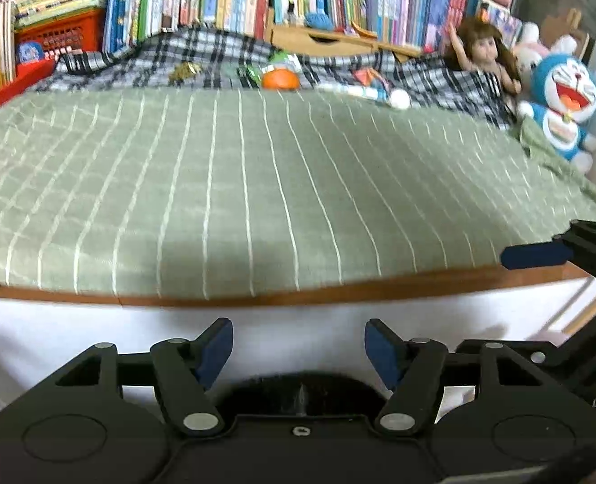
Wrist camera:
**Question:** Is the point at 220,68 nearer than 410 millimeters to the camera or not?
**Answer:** No.

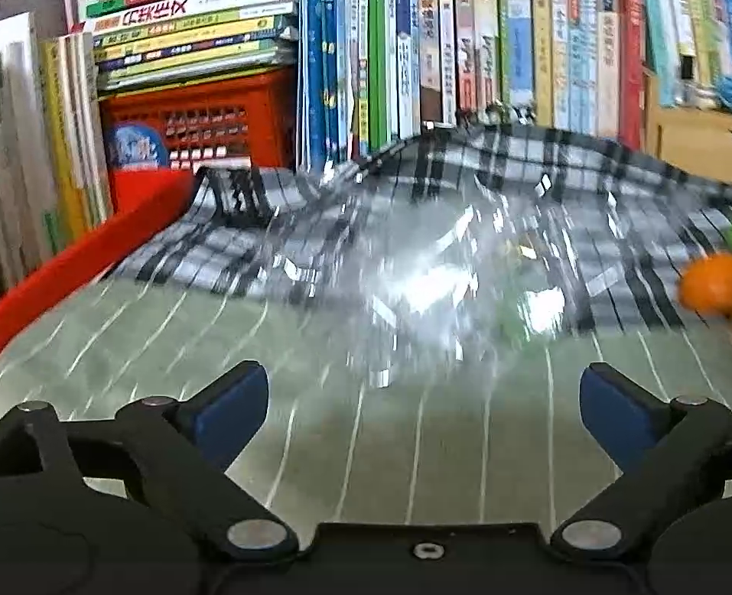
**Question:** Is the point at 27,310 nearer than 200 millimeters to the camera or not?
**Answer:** No.

